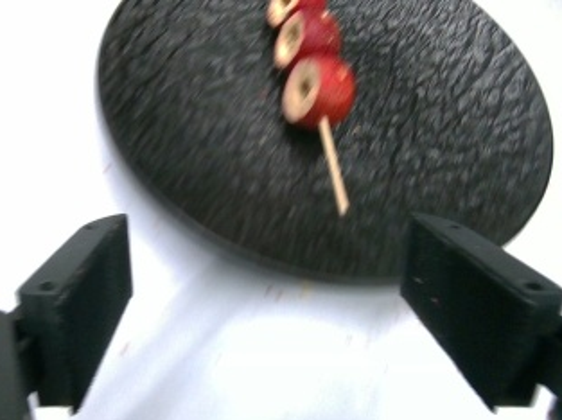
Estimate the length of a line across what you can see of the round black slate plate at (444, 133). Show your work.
True size ≈ 19.0 cm
Opposite edges: (115, 140), (552, 140)
Size in pixels = 552 - 115 = 437 px
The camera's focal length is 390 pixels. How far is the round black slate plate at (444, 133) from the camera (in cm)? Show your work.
Depth = focal length · true size / size in pixels = 390 · 19.0 / 437 = 17.0 cm
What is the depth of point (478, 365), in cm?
7.6
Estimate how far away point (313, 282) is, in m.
0.157
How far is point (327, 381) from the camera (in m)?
0.141
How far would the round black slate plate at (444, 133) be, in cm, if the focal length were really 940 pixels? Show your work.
Depth = focal length · true size / size in pixels = 940 · 19.0 / 437 = 40.9 cm
